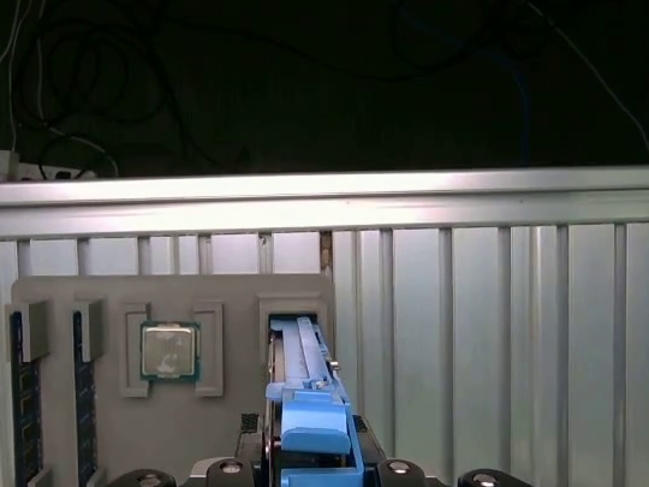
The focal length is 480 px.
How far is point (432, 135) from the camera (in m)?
1.149
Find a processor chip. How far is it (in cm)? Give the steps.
Pixel: (168, 343)
Opposite edges: (170, 322), (170, 378)
Size in pixels = 378 - 322 = 56 px
Physical size ≈ 3.5 cm
Depth = focal length * physical size / size in pixels = 480 * 3.5 / 56 = 30.0 cm
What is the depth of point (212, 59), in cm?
112.4
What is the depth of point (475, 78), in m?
1.144
